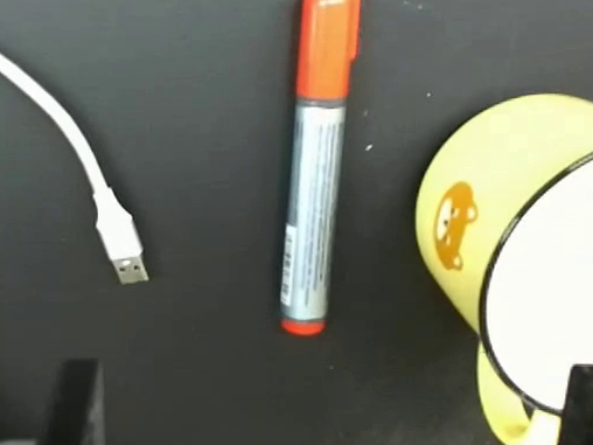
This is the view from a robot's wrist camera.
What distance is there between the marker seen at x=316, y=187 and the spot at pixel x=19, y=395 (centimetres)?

15.1 cm.

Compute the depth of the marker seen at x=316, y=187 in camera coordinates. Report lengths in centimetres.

32.5 cm.

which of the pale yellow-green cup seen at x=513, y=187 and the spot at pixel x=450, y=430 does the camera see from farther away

The spot at pixel x=450, y=430.

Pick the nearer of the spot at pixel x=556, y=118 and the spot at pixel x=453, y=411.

The spot at pixel x=556, y=118.

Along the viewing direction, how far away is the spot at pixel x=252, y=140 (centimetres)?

32.8 cm.

